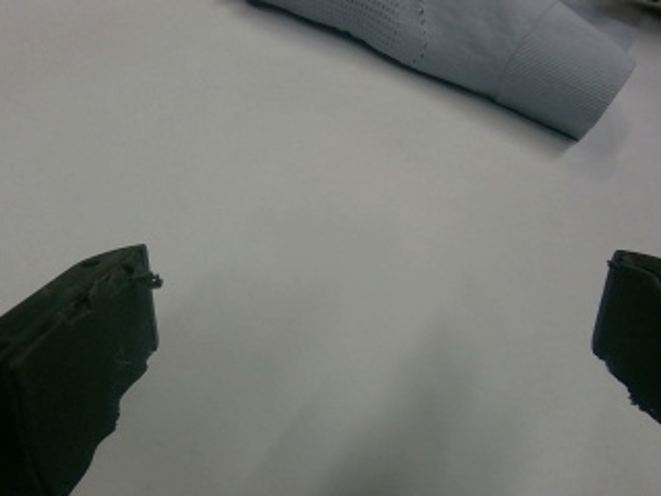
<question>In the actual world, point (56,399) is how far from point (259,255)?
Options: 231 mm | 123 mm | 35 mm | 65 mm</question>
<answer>123 mm</answer>
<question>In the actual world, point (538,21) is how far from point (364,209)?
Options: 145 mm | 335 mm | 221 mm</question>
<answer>145 mm</answer>
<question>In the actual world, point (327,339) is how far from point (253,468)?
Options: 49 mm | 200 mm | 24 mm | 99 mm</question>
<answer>49 mm</answer>
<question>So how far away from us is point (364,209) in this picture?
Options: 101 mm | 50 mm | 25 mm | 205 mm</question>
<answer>205 mm</answer>
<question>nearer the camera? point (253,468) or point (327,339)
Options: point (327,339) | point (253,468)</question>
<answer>point (253,468)</answer>
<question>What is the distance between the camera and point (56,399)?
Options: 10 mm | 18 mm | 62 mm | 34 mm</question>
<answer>62 mm</answer>
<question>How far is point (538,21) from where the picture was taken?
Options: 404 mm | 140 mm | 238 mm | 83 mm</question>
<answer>238 mm</answer>
